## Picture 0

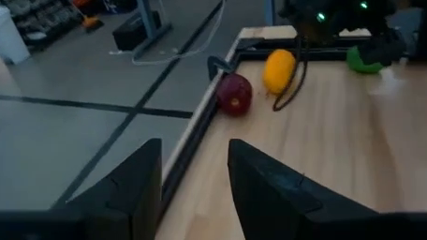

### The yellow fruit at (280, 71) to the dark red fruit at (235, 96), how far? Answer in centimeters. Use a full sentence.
Between the yellow fruit at (280, 71) and the dark red fruit at (235, 96), the distance is 11.0cm.

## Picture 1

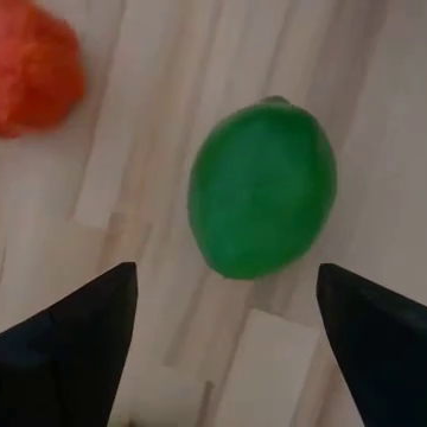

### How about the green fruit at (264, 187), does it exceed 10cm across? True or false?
False

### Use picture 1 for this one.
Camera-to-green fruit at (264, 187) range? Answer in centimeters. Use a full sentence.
The z-distance from the camera to the green fruit at (264, 187) is 16.3cm.

